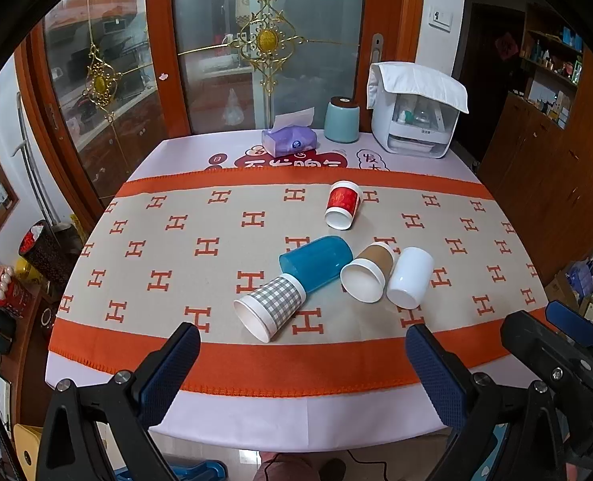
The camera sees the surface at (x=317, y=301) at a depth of 0.373 m.
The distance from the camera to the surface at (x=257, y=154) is 0.671 m.
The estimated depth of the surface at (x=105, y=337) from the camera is 0.306 m.
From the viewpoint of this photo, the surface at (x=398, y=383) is 0.282 m away.
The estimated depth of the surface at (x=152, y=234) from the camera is 0.463 m.
